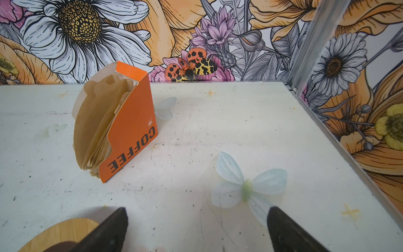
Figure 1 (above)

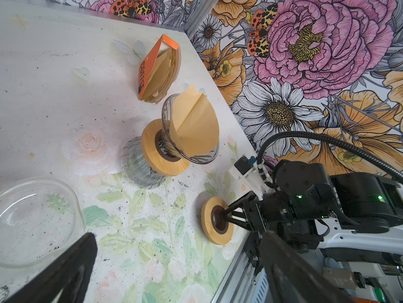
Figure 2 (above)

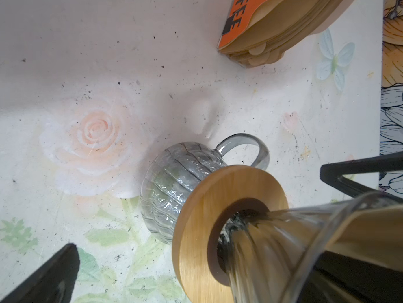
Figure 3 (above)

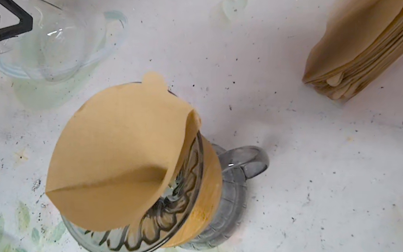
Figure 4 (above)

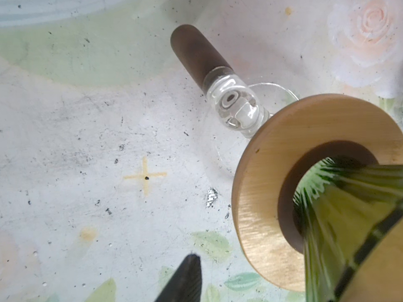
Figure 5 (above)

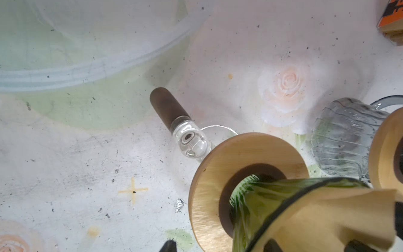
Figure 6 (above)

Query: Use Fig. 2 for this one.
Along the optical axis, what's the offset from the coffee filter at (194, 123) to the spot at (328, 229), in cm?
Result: 13.0 cm.
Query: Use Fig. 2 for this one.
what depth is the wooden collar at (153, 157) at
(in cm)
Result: 26.5 cm.
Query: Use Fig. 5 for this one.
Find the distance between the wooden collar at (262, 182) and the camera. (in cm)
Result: 13.0 cm.
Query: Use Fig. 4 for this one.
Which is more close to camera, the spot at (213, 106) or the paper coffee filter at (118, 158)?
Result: The paper coffee filter at (118, 158).
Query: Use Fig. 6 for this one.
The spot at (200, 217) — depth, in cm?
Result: 14.1 cm.
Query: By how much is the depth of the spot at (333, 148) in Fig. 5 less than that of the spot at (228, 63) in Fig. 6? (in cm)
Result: 13.1 cm.
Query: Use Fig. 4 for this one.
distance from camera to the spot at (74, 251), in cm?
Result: 38.2 cm.
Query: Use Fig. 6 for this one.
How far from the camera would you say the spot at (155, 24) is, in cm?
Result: 23.8 cm.
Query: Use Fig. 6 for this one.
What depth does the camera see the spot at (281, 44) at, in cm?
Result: 26.9 cm.
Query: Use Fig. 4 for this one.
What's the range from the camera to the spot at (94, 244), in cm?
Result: 19.2 cm.
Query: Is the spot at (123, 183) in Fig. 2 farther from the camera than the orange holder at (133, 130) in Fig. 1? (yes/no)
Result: Yes.
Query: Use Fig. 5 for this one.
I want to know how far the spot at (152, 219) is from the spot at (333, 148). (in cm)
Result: 18.3 cm.
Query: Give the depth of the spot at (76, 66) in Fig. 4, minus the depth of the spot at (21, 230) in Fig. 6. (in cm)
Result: 24.6 cm.
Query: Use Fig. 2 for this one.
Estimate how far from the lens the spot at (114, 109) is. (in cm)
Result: 36.7 cm.
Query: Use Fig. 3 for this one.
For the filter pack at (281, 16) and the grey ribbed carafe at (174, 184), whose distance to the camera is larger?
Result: The filter pack.
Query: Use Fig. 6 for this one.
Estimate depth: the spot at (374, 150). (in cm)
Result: 19.1 cm.
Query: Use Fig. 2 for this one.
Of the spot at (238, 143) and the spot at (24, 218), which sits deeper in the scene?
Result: The spot at (238, 143).
